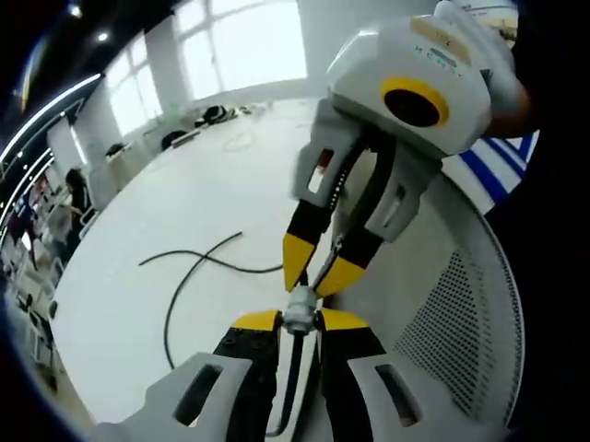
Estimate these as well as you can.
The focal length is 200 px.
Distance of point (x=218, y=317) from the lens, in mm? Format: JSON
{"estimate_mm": 293}
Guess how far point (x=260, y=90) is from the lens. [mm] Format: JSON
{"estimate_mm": 1789}
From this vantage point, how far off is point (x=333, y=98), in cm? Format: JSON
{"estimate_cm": 8.5}
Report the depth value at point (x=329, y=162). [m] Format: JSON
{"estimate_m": 0.105}
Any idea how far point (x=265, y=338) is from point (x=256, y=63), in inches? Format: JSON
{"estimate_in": 93.2}
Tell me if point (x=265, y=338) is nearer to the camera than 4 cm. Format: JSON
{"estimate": false}
